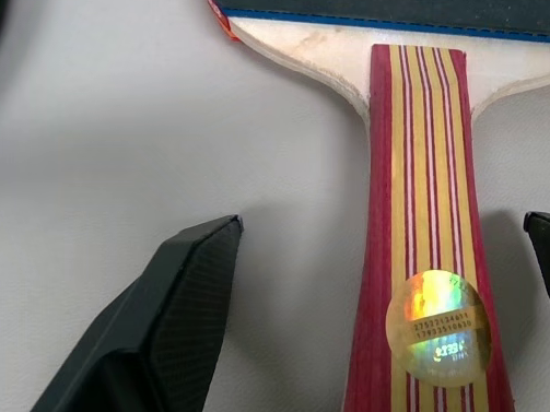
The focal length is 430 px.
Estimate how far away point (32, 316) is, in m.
0.097
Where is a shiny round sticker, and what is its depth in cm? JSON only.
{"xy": [437, 330], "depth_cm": 7.7}
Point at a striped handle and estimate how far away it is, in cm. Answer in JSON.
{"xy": [423, 209], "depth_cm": 8.9}
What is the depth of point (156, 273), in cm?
6.9
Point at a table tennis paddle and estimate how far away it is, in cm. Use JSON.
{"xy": [425, 24], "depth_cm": 11.8}
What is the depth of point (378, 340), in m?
0.078
